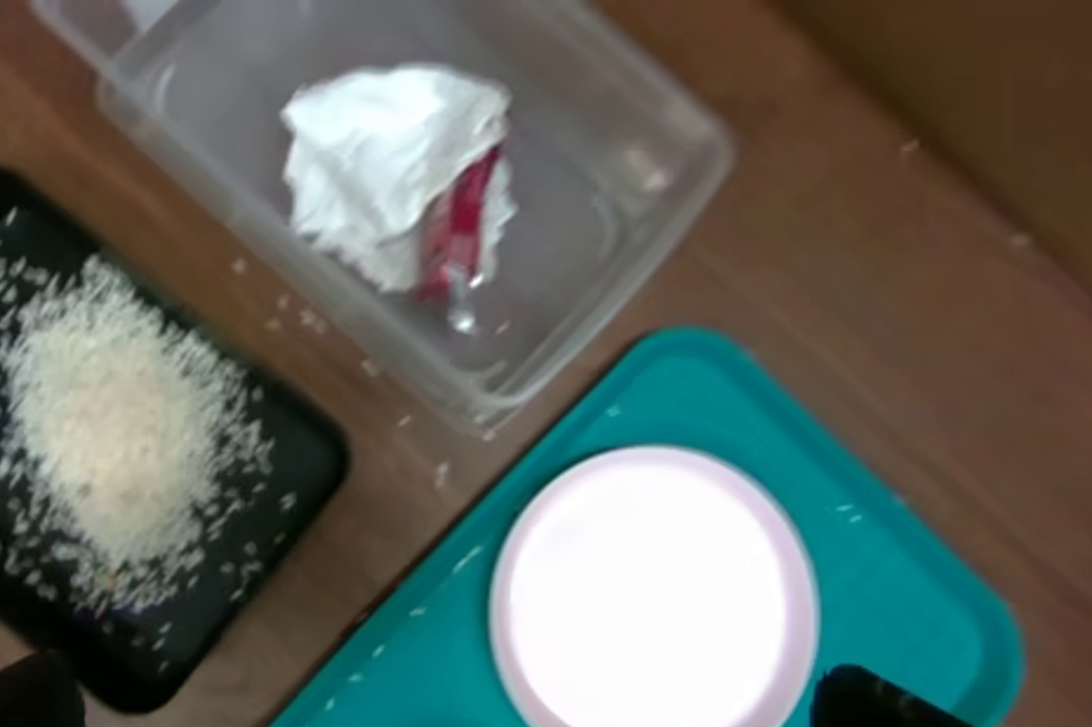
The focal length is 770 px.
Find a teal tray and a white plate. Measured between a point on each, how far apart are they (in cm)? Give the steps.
Teal tray: pixel (403, 725), depth ≈ 43.2 cm
White plate: pixel (653, 598), depth ≈ 44.8 cm
Gap across the image ≈ 16.1 cm
Depth gap = 44.8 - 43.2 = 1.6 cm
Straight-line distance = √(gap across the image² + depth gap²) = √(16.1² + 1.6²) = 16.2 cm
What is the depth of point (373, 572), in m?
0.44
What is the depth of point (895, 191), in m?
0.49
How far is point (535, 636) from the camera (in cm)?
44.0
